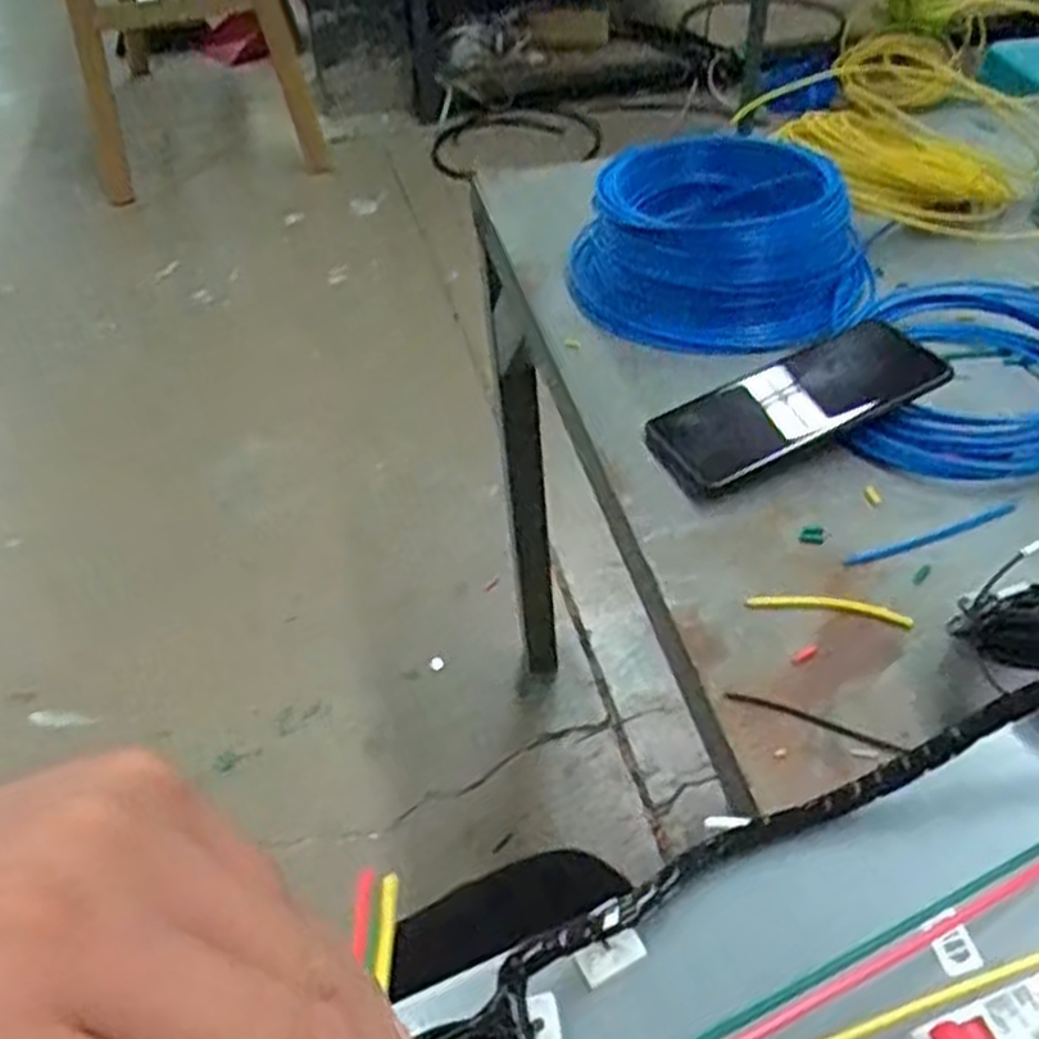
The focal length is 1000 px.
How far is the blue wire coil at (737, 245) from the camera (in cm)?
69.7
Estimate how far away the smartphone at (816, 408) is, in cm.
59.1
